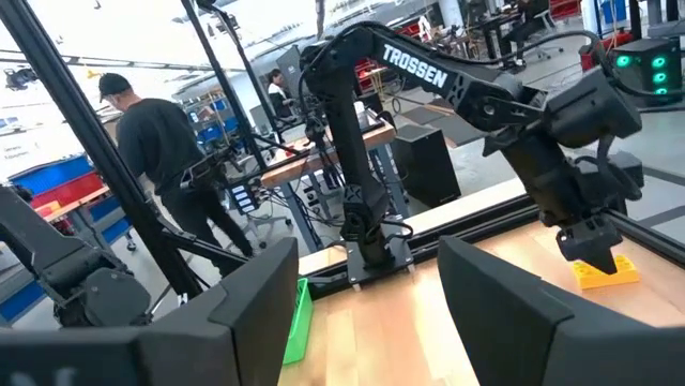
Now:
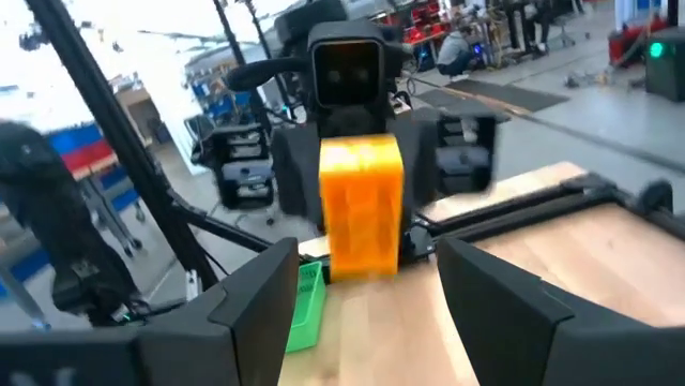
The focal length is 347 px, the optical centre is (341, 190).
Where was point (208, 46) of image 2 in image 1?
[195, 75]
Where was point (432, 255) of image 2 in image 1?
[411, 266]
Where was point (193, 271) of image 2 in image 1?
[184, 294]
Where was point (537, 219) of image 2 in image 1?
[508, 227]
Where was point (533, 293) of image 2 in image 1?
on the gripper
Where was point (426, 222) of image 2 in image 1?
[406, 234]
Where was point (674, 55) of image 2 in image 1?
[641, 65]
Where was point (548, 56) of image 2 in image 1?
[525, 71]
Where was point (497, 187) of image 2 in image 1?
[472, 199]
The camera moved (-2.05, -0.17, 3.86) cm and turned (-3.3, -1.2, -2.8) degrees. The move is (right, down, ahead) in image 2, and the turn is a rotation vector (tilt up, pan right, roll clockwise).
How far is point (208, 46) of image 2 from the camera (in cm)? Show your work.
In image 1: (195, 75)
Lens distortion: small
Corrected for the turn = (195, 75) rotated by (3.3, 1.2, 2.8) degrees = (207, 46)
Disparity in x = 207 − 208 = -1 px, too small to triangulate
Estimated depth ≈ 505.5 cm
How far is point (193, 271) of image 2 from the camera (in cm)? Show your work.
In image 1: (184, 294)
Lens distortion: small
Corrected for the turn = (184, 294) rotated by (3.3, 1.2, 2.8) degrees = (191, 264)
Disparity in y = 264 − 271 = -7 px, too small to triangulate
Estimated depth ≈ 63.4 cm
